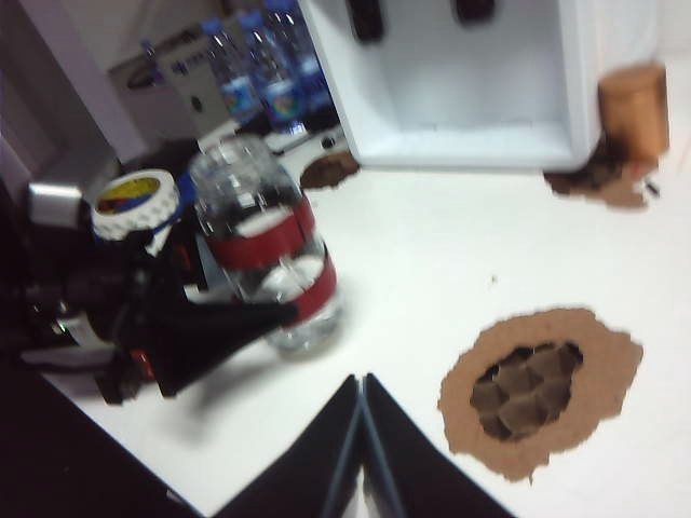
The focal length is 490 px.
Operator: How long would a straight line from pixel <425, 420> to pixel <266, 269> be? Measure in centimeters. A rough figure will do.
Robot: about 12 centimeters
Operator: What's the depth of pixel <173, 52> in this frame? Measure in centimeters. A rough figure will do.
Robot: about 203 centimeters
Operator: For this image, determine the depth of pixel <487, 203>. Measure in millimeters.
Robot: about 411 millimeters
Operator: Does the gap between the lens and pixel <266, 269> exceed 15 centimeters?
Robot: yes
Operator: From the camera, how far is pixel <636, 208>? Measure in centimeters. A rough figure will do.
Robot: about 35 centimeters
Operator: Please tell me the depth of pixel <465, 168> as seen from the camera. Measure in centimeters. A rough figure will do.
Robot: about 47 centimeters
